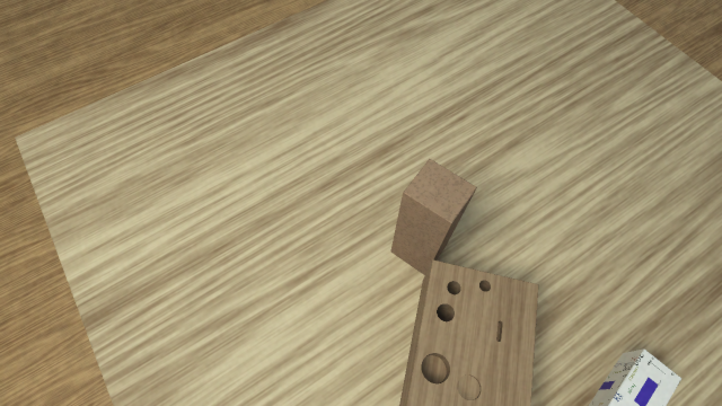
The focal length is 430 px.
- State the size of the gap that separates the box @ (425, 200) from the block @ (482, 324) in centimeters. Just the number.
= 0.5
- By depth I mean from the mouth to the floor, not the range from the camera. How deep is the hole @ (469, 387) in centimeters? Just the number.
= 0.4
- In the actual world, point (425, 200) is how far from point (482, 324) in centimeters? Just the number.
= 13.7
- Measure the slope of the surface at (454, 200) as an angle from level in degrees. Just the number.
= 0
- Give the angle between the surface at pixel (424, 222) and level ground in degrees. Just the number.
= 90
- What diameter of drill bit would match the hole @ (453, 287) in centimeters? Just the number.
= 1.4
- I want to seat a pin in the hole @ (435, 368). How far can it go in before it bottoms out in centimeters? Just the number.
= 1.9
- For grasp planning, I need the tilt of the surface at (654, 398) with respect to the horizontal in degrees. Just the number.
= 0
